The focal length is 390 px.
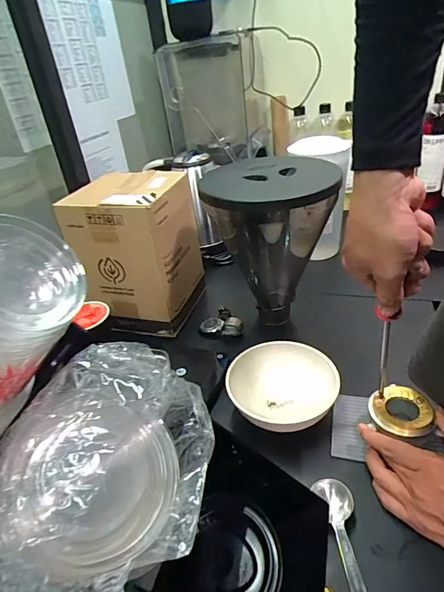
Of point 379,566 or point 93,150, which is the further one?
point 93,150

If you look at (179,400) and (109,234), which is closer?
(179,400)

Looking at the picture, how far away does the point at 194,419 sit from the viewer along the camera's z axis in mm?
255

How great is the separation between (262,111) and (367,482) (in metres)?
1.018

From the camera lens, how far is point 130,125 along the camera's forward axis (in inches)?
36.62

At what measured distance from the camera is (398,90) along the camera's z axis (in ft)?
0.957

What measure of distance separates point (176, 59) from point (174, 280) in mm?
570

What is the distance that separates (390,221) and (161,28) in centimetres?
104.7

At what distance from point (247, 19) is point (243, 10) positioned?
3.4 centimetres

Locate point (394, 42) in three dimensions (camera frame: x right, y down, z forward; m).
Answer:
(0.128, -0.188, 0.285)

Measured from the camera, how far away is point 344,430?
49.0cm

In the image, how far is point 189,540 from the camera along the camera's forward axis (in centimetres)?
19.1

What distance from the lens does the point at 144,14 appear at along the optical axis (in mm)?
973

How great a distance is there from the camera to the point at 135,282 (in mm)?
639

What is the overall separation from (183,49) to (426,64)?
0.737 meters

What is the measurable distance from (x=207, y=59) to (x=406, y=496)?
938 mm

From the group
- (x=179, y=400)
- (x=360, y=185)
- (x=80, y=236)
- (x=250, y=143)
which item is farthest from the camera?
(x=250, y=143)

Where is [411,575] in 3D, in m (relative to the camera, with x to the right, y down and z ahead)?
(0.174, 0.257, 0.353)

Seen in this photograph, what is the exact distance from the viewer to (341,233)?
2.768 ft

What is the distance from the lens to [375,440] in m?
0.415

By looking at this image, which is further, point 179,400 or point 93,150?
point 93,150

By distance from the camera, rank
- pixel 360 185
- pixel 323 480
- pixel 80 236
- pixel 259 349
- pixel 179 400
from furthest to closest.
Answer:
pixel 80 236, pixel 259 349, pixel 323 480, pixel 360 185, pixel 179 400

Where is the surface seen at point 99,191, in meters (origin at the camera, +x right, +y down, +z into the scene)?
(-0.199, -0.170, 0.626)
